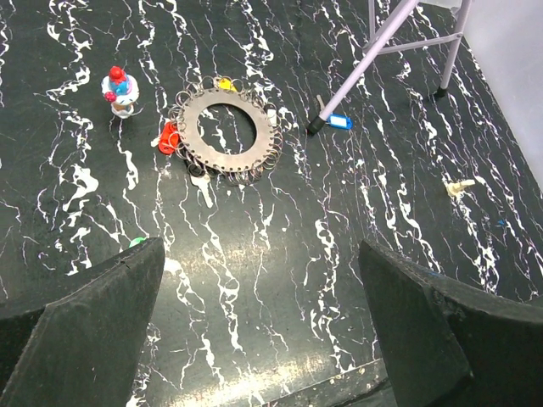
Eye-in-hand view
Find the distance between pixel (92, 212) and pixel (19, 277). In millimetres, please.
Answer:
94 millimetres
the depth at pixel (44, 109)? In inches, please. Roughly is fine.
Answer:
16 inches
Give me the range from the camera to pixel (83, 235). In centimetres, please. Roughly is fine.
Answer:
37 centimetres
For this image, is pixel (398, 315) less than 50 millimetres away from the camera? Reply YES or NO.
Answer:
NO
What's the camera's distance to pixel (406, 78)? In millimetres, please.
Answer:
676 millimetres
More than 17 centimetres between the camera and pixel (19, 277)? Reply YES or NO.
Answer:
YES
